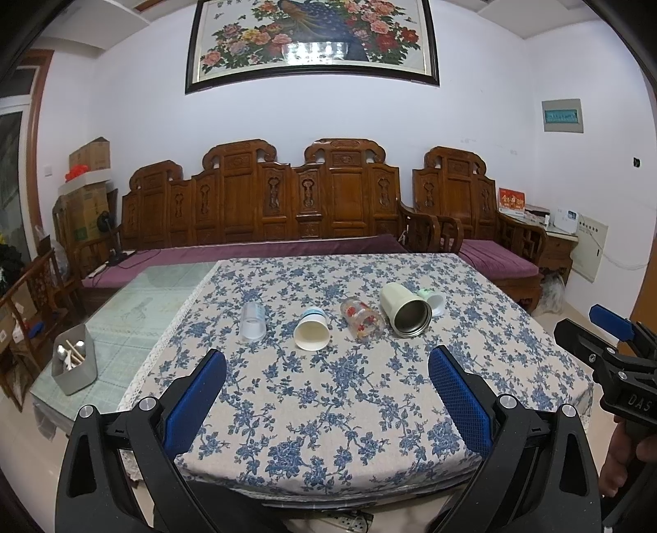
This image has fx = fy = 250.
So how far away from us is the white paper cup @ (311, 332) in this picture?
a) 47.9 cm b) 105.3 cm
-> a
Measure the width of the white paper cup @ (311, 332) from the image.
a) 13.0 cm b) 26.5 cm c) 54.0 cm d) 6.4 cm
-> d
